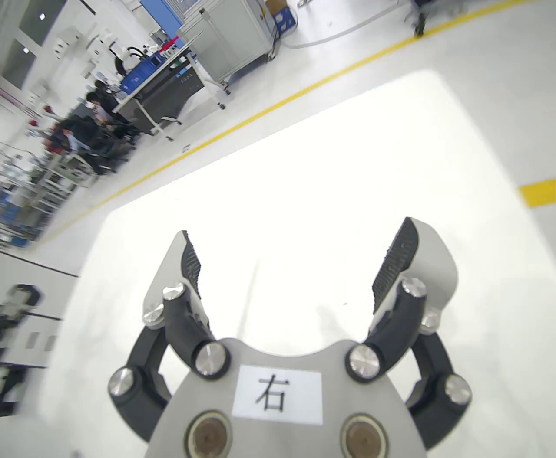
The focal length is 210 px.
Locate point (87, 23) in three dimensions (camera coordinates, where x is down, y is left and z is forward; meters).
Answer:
(-3.281, 3.232, 2.983)

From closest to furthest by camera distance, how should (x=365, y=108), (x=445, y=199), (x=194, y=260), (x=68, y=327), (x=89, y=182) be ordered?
(x=194, y=260) < (x=445, y=199) < (x=365, y=108) < (x=68, y=327) < (x=89, y=182)

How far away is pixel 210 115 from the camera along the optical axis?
2733mm

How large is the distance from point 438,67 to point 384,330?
1.761m

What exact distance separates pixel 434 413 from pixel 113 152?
525.5 cm

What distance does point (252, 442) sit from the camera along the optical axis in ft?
0.144

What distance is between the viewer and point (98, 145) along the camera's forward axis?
3493 millimetres

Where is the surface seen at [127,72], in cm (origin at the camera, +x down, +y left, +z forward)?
(-230.8, 239.2, 303.8)

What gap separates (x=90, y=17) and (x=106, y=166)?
97.32 inches

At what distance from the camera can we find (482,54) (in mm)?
1065

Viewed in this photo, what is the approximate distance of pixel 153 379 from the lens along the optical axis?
6.9 cm

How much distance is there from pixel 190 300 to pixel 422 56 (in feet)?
6.350

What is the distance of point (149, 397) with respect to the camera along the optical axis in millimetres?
60

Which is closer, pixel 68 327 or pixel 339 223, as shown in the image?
pixel 339 223

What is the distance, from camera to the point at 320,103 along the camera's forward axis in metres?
1.658

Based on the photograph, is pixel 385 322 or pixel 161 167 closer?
pixel 385 322

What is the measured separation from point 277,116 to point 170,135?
215.3 cm

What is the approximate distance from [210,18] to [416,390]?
3409mm

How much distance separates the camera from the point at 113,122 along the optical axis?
3759mm

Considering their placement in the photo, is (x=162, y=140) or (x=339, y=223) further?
(x=162, y=140)

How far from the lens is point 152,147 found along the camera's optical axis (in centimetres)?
339.3

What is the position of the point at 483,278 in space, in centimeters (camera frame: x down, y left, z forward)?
(4.9, -17.2, 16.7)

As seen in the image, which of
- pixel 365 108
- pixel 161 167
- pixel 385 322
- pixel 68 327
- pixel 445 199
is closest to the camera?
pixel 385 322
